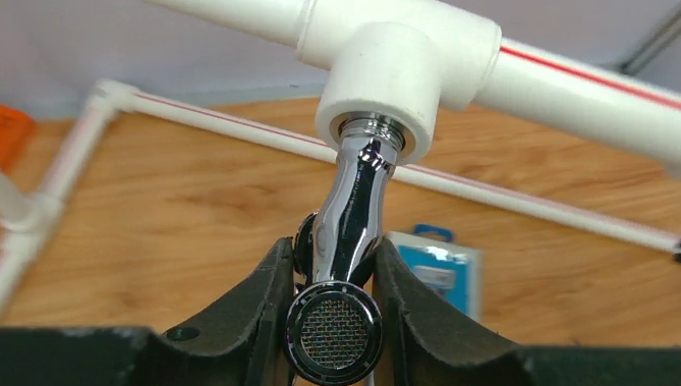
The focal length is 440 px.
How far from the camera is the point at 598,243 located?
1.977ft

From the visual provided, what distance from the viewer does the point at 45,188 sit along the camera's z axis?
46.8 centimetres

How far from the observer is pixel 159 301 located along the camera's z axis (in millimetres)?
459

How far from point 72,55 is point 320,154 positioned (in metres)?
0.31

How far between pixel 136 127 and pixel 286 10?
0.47 meters

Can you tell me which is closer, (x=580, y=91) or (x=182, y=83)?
(x=580, y=91)

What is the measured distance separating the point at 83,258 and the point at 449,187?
43.9cm

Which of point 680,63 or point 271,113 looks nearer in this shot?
point 271,113

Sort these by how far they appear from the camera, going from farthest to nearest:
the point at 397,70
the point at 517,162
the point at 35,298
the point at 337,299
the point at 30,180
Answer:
the point at 517,162 → the point at 30,180 → the point at 35,298 → the point at 397,70 → the point at 337,299

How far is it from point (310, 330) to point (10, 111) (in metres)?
0.56

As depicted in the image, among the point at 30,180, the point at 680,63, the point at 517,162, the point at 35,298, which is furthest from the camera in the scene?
the point at 680,63

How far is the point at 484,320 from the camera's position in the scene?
1.702ft

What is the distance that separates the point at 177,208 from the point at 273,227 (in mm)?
113

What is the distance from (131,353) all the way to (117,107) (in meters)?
0.58

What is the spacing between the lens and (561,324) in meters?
0.54

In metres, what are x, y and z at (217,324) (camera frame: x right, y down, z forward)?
(-0.022, 0.024, 0.079)

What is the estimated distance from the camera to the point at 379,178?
0.440ft

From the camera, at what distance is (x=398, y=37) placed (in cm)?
14.1

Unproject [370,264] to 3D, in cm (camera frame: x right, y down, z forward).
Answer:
(0.9, 2.1, 12.8)

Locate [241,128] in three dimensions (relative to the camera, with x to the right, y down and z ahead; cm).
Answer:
(-12.6, -8.1, 55.8)

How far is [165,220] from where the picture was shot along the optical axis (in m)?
0.50

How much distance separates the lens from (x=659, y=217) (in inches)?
25.35

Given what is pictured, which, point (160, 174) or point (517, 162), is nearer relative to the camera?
point (160, 174)
